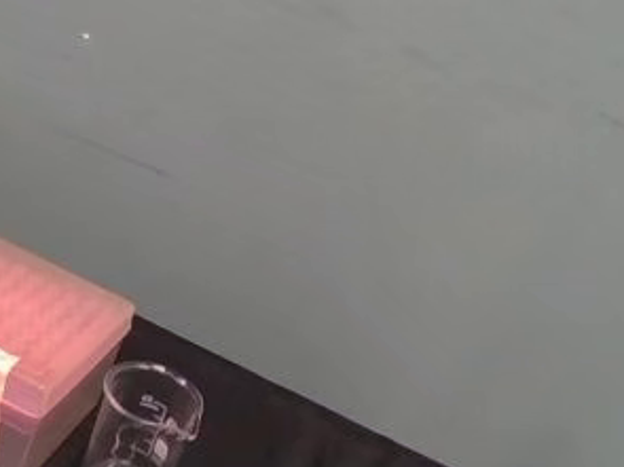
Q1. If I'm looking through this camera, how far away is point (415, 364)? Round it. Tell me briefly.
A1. 28 inches from the camera.

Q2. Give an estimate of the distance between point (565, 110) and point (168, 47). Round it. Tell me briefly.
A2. Around 12 inches, point to point.

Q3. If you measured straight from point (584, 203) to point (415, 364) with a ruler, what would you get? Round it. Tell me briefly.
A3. About 7 inches, straight-line.

